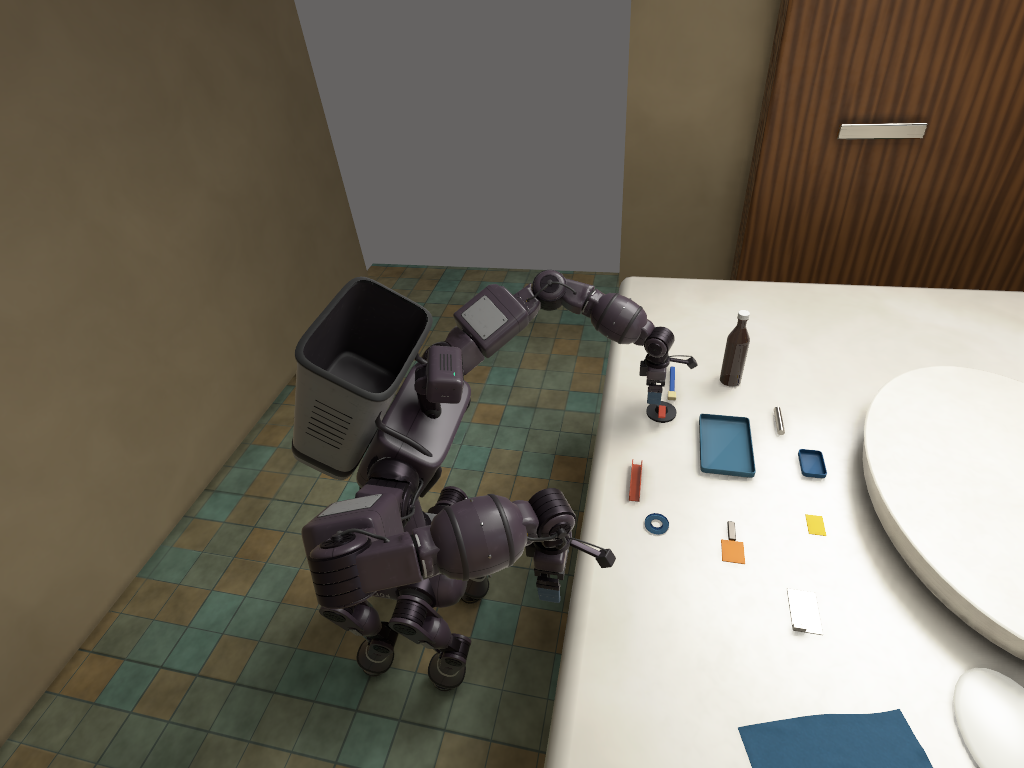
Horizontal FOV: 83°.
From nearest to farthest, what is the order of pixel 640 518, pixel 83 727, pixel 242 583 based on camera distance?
pixel 640 518 < pixel 83 727 < pixel 242 583

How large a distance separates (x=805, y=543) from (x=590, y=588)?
533 mm

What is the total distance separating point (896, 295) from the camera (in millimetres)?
2158

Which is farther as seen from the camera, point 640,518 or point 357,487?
point 357,487

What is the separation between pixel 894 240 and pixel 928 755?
2.320 metres

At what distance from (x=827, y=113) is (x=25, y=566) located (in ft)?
11.483

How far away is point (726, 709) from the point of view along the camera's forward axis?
1130 millimetres

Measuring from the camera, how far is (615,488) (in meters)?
1.569

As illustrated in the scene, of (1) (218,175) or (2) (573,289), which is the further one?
(1) (218,175)

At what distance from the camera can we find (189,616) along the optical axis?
232.1cm

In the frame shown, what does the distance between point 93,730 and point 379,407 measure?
5.956 ft

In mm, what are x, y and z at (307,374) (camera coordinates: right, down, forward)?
(-421, -20, 1194)

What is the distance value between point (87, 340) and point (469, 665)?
1867 mm

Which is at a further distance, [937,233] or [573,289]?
[937,233]

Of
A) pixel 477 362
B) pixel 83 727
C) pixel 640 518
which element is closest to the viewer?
pixel 640 518

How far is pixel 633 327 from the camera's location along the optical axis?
5.237 feet

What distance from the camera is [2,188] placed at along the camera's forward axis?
73.23 inches

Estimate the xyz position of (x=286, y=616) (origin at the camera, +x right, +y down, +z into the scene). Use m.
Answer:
(-0.889, 0.917, 2.287)

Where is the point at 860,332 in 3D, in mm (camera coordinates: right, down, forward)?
(1205, -178, 2005)

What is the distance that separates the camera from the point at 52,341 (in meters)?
2.056

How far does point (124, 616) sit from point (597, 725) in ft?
7.006

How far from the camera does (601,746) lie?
3.605ft

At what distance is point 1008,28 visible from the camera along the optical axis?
2.102 metres
